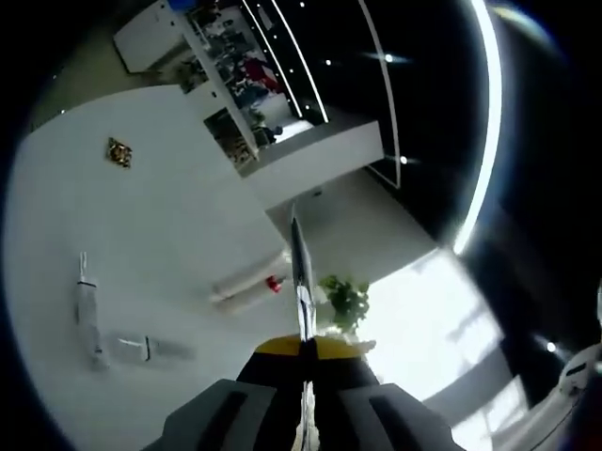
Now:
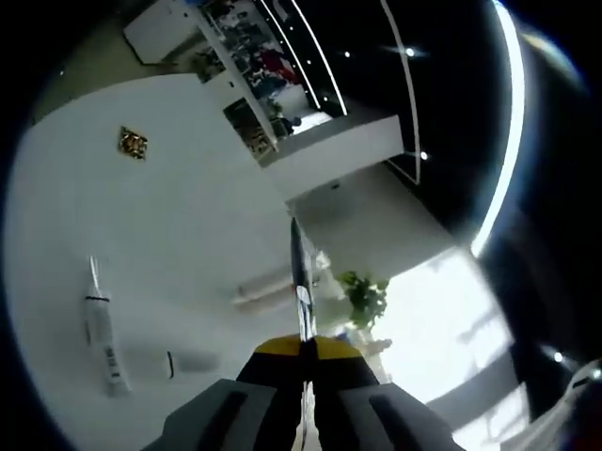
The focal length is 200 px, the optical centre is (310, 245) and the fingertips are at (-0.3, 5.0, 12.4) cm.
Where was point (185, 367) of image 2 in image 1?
[161, 350]
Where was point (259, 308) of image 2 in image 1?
[234, 306]
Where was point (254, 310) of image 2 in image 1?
[229, 308]
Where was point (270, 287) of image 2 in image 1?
[242, 284]
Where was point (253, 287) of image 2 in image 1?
[227, 285]
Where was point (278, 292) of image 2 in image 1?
[251, 289]
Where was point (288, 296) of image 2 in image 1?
[260, 293]
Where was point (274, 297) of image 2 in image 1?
[247, 294]
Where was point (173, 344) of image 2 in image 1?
[153, 332]
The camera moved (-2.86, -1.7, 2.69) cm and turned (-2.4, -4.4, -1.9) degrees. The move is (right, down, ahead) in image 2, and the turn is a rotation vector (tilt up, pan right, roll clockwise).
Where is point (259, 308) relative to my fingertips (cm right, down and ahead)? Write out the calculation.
Match in image 1: (234, 306)
Lens distortion: too large to triangulate
Depth: about 35.0 cm
Right of the camera: about -9.5 cm
Down from the camera: about 11.7 cm
From the fingertips = (right, down, depth) - fingertips = (-9.5, 11.7, 35.0) - (-0.3, 5.0, 12.4) = (-9.2, 6.7, 22.6) cm
Between the fingers? no
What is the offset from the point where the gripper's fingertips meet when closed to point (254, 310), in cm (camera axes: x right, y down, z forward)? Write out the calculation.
Match in image 1: (229, 308)
Lens distortion: too large to triangulate
Depth: about 35.1 cm
Right of the camera: about -10.5 cm
Down from the camera: about 12.2 cm
From the fingertips = (right, down, depth) - fingertips = (-10.5, 12.2, 35.1) - (-0.3, 5.0, 12.4) = (-10.2, 7.2, 22.7) cm
Between the fingers? no
